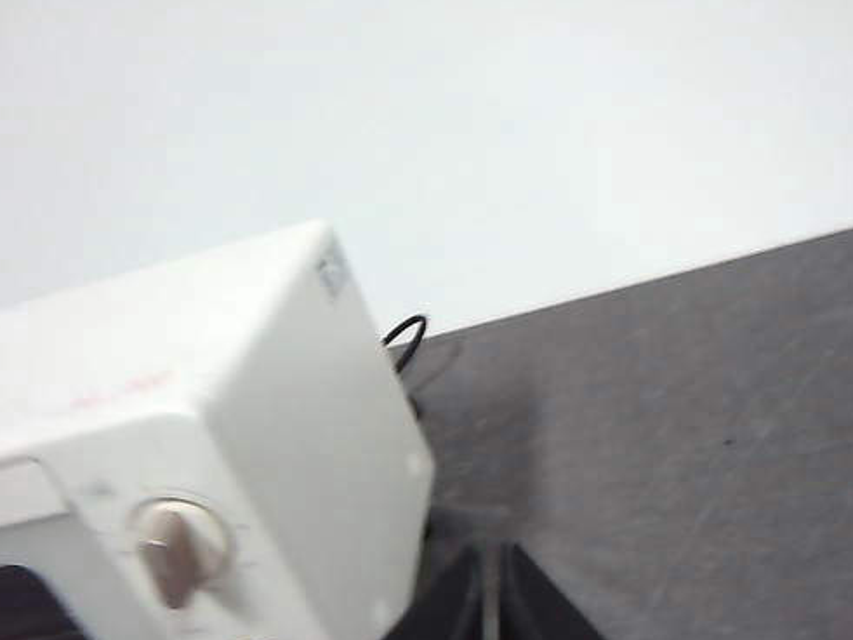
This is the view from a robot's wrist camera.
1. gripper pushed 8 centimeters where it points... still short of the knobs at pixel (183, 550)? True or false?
True.
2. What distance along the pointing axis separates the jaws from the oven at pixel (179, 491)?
Approximately 14.0 centimeters.
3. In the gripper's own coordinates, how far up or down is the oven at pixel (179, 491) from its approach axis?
Down by 6.3 centimeters.
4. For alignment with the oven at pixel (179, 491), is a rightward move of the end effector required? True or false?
False.
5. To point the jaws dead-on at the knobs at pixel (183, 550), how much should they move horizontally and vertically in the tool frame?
Left by 10.8 centimeters and down by 8.4 centimeters.
